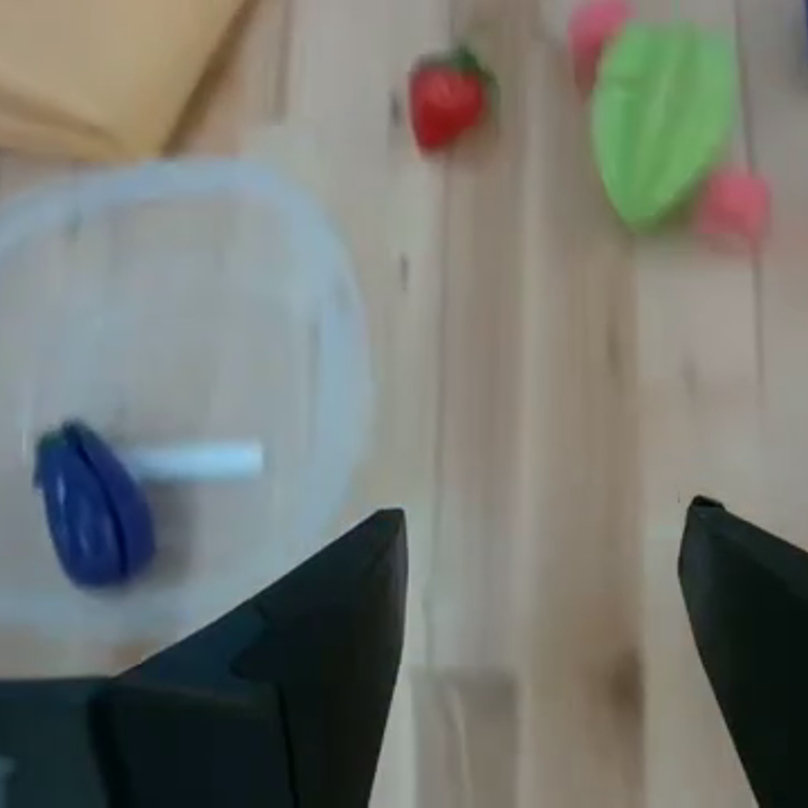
Input: With the camera's leftward direction counted as positive, is the sideways correction the gripper needs to line up with the purple eggplant negative or positive?
a: negative
b: positive
Output: b
Input: In the unaltered camera image, is the purple eggplant to the right or left of the gripper?
a: left
b: right
Output: a
